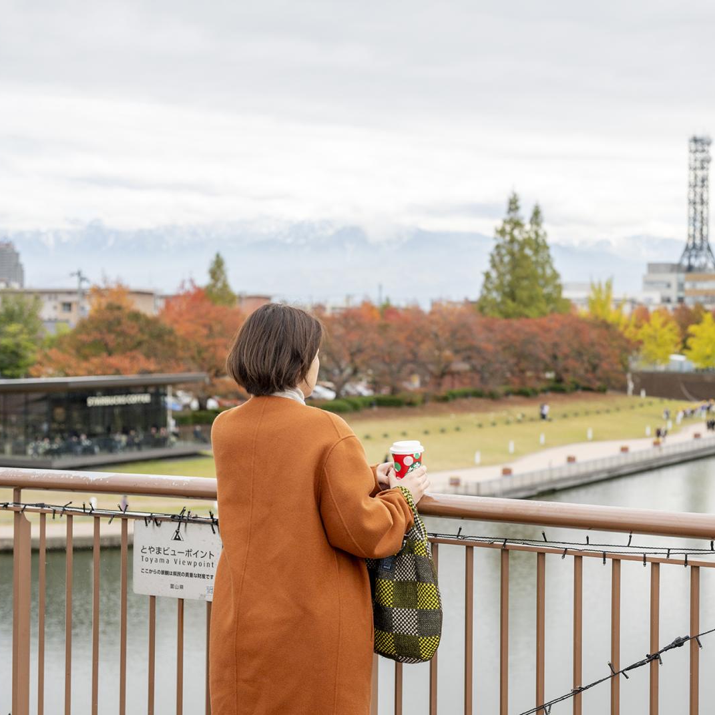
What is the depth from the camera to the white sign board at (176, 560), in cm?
346.9
